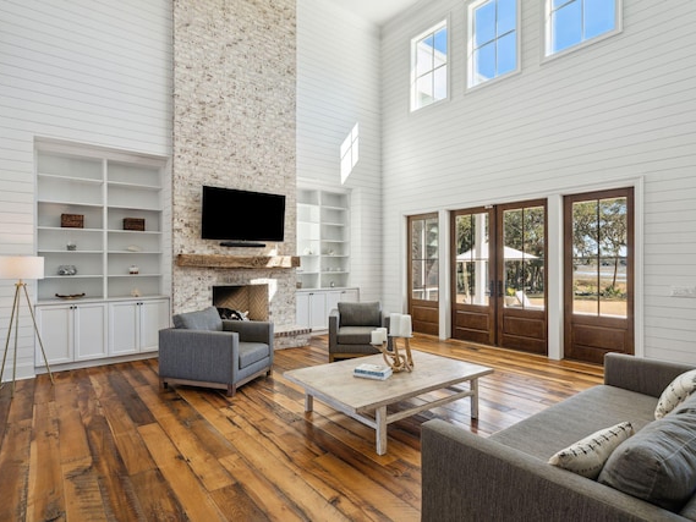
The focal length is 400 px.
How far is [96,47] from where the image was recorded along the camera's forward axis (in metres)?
5.07

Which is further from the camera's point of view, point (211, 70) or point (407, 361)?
point (211, 70)

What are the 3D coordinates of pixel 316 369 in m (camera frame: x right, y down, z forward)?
(-0.28, 0.95, 3.49)

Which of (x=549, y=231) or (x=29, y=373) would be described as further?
(x=549, y=231)

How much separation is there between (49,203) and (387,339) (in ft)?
15.7

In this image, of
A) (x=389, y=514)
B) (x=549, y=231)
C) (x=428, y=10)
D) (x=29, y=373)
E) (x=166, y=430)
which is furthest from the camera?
(x=428, y=10)

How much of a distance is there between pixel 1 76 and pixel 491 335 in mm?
7265

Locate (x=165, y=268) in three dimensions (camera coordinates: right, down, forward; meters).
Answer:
(-2.67, 0.11, 5.83)

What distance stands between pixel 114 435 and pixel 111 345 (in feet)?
8.01

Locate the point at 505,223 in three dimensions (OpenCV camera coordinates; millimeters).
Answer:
(2454, -589, 6249)

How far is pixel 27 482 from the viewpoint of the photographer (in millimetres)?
2444

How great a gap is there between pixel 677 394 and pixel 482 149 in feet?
16.1

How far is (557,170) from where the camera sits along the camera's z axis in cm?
553

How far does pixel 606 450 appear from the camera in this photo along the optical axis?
1466 mm

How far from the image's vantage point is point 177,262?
5.58 m

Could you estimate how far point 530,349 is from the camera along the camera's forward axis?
5.92m

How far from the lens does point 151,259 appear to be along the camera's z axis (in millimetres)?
6019

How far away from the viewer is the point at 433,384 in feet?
10.3

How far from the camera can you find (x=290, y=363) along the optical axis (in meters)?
5.32

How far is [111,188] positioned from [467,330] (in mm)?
5943

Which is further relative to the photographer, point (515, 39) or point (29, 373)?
point (515, 39)

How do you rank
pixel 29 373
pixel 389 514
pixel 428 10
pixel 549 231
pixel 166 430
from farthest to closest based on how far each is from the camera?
pixel 428 10 > pixel 549 231 > pixel 29 373 > pixel 166 430 > pixel 389 514

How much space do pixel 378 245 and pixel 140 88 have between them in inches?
192
